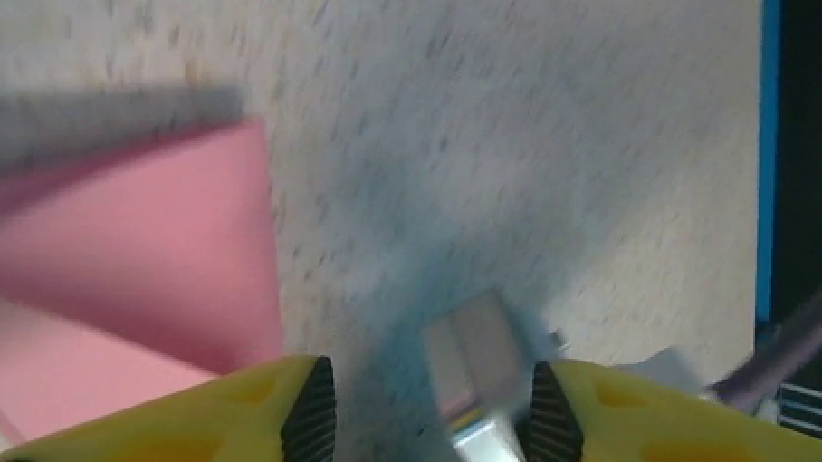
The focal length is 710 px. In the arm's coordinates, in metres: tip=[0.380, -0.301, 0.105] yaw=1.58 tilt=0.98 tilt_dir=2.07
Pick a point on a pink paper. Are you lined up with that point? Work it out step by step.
Pink paper: at (98, 259)
Going straight down, the gripper lands at: (99, 275)
Gap right in the picture ≈ 0.000 m
Gap up in the picture ≈ 0.003 m
Picture right, in the arm's axes = (cos(yaw), sin(yaw)) = (cos(1.58), sin(1.58)) = (-0.009, 1.000)
Picture up, in the arm's axes = (-sin(yaw), cos(yaw)) = (-1.000, -0.009)
Move = gap right × picture right + gap up × picture up = 0.000 × (-0.009, 1.000) + 0.003 × (-1.000, -0.009) = (-0.003, 0.000) m
Goal = tip + move = (0.380, -0.301) + (-0.003, 0.000) = (0.377, -0.301) m
Length of the move = √((-0.003)² + 0.000²) = 0.003 m
Lined up (within 0.02 m)? 0.003 < 0.02, so yes
